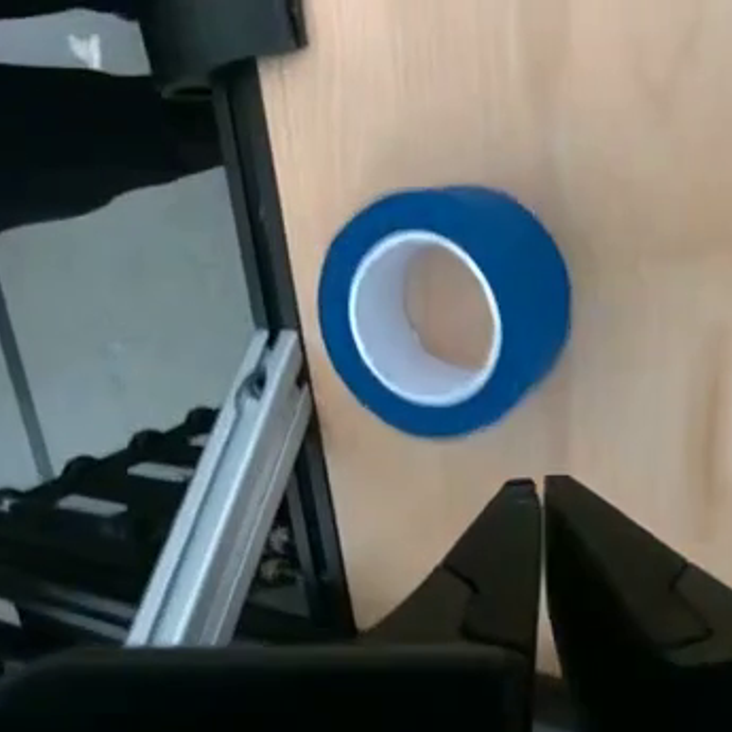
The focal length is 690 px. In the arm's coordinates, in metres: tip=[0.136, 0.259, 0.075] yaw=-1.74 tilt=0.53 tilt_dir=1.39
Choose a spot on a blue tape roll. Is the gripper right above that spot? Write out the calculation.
Blue tape roll: at (442, 310)
Where the gripper would land: (661, 374)
Offset right in the picture ≈ -0.061 m
Offset up in the picture ≈ 0.009 m
Picture right, in the arm's axes = (cos(yaw), sin(yaw)) = (cos(-1.74), sin(-1.74)) = (-0.168, -0.986)
Picture up, in the arm's axes = (-sin(yaw), cos(yaw)) = (0.986, -0.168)
Move = offset right * picture right + offset up * picture up = -0.061 * (-0.168, -0.986) + 0.009 * (0.986, -0.168) = (0.019, 0.059) m
Goal = tip + move = (0.136, 0.259) + (0.019, 0.059) = (0.155, 0.318) m
Distance to move = sqrt(0.019^2 + 0.059^2) = 0.062 m
Lined up (within 0.02 m)? 0.062 >= 0.02, so no
